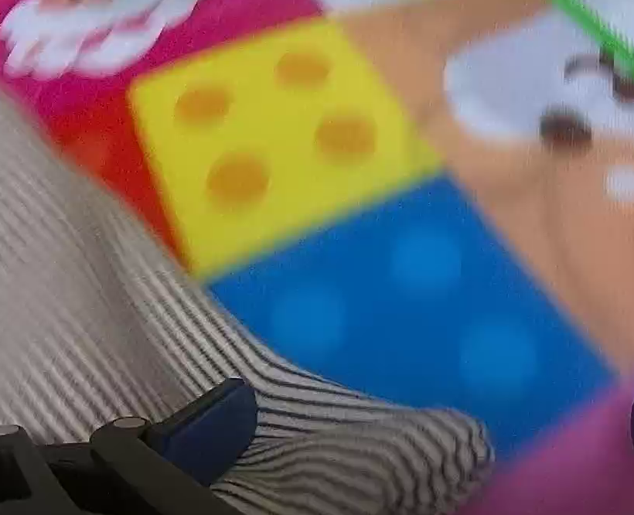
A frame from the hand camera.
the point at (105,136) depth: 222mm.
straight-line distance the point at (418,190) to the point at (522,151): 50mm.
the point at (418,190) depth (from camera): 211mm.
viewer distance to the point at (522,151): 224mm.
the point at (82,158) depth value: 216mm.
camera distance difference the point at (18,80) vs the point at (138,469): 158mm.
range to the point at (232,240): 197mm.
